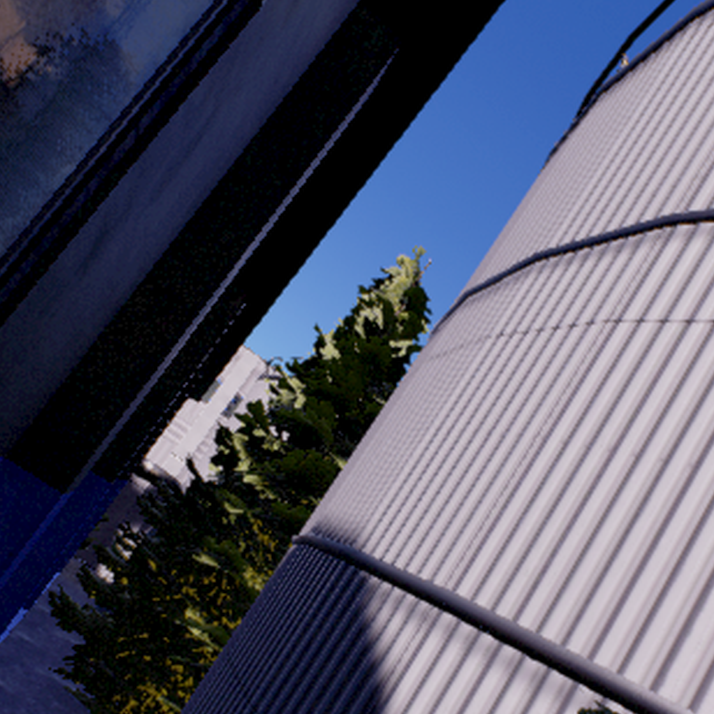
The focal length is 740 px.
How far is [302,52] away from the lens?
20.3 feet

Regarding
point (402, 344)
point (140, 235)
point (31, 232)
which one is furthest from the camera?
point (402, 344)

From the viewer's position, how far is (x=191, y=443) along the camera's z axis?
42481 millimetres

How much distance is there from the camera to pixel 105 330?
241 inches

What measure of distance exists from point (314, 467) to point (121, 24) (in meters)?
15.7

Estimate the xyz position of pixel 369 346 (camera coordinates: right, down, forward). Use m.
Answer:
(0.39, -0.14, 20.40)

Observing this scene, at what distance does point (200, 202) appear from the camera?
6.40 metres

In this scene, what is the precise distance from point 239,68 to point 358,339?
15.8 m

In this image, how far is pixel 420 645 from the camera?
428 cm

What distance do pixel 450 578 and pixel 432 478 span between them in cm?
114

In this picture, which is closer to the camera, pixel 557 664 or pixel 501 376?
pixel 557 664

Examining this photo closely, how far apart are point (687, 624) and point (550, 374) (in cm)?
226

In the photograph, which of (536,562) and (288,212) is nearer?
(536,562)

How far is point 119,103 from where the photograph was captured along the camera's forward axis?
11.7ft

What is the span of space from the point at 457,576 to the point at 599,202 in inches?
142

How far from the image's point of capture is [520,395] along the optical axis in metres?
5.34

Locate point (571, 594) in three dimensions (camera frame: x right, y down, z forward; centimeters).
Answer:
(115, 128, 378)

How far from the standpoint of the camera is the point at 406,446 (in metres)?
6.35

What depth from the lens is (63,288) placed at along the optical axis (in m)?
4.15

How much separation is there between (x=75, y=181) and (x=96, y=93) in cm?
48

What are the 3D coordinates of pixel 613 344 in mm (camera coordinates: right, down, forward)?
(1700, -56, 4892)

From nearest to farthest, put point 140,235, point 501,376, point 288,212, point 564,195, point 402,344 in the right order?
point 140,235 < point 501,376 < point 564,195 < point 288,212 < point 402,344

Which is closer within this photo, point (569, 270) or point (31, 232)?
point (31, 232)
